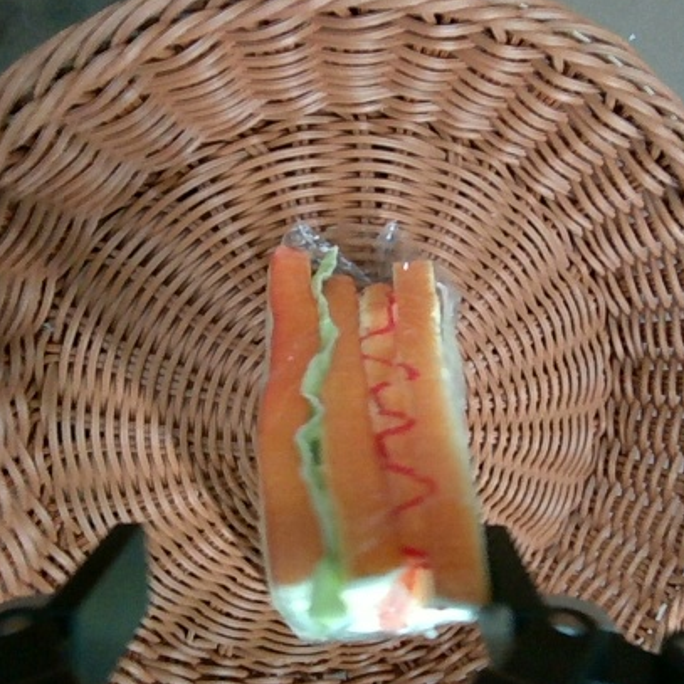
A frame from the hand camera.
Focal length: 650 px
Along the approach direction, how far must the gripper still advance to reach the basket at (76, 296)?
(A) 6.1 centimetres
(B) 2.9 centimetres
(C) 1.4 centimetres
(A)

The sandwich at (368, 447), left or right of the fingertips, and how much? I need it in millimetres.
13 millimetres right

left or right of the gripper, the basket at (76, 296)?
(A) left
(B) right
(A)

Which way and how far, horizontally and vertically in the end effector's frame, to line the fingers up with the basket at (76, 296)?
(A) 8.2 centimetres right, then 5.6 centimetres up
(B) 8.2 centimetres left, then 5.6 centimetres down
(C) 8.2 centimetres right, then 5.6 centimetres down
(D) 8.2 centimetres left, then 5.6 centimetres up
(D)

